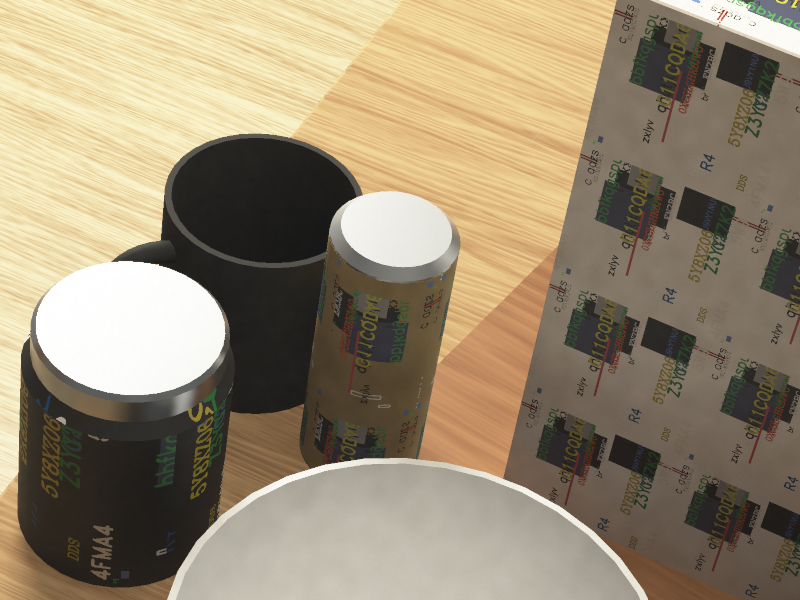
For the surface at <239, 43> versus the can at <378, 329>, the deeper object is the surface at <239, 43>.
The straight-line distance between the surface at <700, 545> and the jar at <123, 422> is 25.8 cm.
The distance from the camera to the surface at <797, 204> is 87.0 cm.
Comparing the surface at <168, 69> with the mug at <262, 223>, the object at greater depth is the surface at <168, 69>.
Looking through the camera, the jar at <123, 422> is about 90.4 cm away.
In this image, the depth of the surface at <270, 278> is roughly 99.5 cm.
